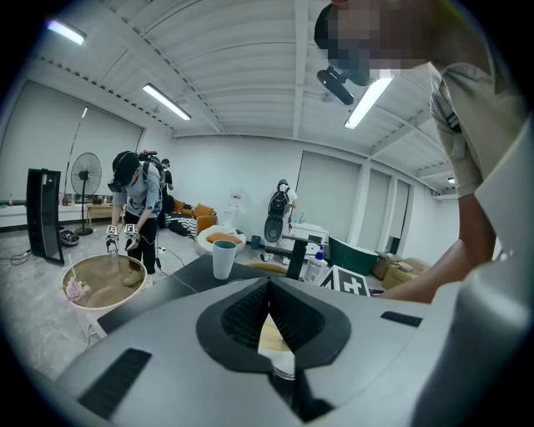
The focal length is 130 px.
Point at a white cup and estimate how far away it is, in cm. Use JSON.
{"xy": [225, 249], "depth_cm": 37.7}
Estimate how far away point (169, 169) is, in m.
3.38
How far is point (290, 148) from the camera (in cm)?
286.2
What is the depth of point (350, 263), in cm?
216.1
